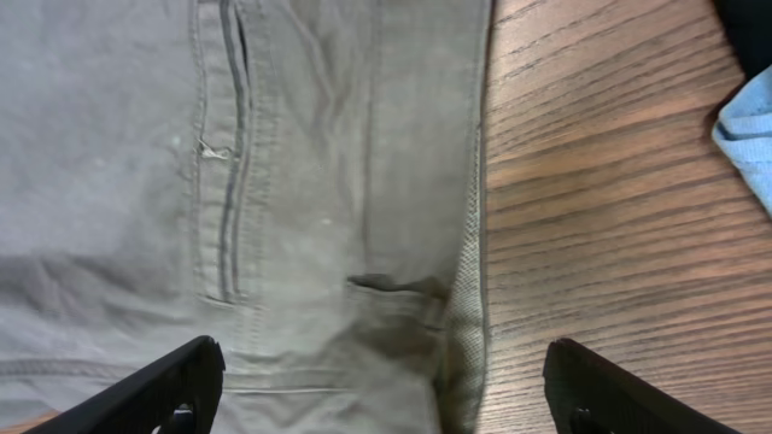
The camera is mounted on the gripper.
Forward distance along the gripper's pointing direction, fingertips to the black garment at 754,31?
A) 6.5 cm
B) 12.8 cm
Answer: A
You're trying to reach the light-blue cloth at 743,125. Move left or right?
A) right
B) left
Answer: A
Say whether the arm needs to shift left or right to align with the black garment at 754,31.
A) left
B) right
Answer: B
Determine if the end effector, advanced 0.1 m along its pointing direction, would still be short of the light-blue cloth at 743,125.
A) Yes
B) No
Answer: B
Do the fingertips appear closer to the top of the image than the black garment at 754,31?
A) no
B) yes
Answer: A
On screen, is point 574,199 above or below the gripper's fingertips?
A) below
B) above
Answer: B
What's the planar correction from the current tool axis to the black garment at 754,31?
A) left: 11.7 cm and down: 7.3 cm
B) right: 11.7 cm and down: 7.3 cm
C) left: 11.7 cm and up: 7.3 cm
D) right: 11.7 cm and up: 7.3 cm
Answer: D
